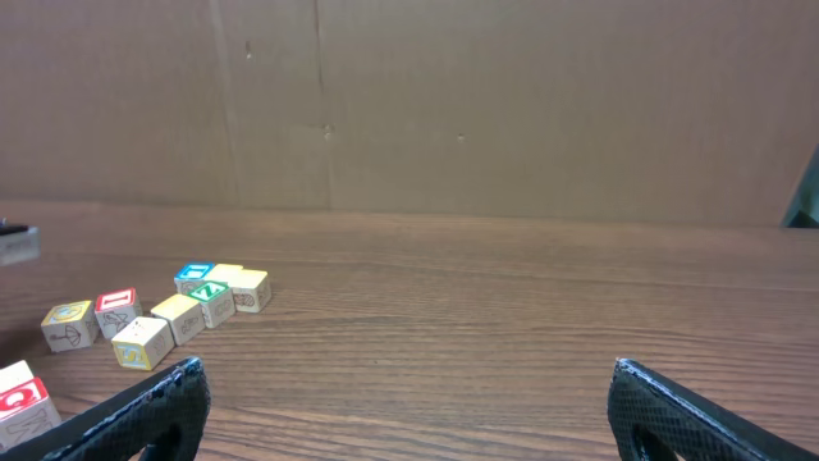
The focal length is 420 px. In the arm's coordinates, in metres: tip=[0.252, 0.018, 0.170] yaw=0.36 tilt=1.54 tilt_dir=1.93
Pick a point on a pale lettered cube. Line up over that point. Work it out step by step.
Pale lettered cube: pixel (143, 341)
Going straight down, the gripper lands: below the image
Error right in the image ≈ -0.211 m
Error up in the image ≈ 0.188 m
Image right, in the arm's axes = (cos(yaw), sin(yaw)) = (cos(0.36), sin(0.36)) = (0.936, 0.352)
Image up, in the arm's axes = (-sin(yaw), cos(yaw)) = (-0.352, 0.936)
Move = error right × image right + error up × image up = -0.211 × (0.936, 0.352) + 0.188 × (-0.352, 0.936) = (-0.264, 0.102) m
Goal = tip + move = (0.252, 0.018) + (-0.264, 0.102) = (-0.012, 0.120) m
Distance to move = √((-0.264)² + 0.102²) = 0.283 m
Lined up before moving (within 0.02 m)? 0.283 ≥ 0.02, so no
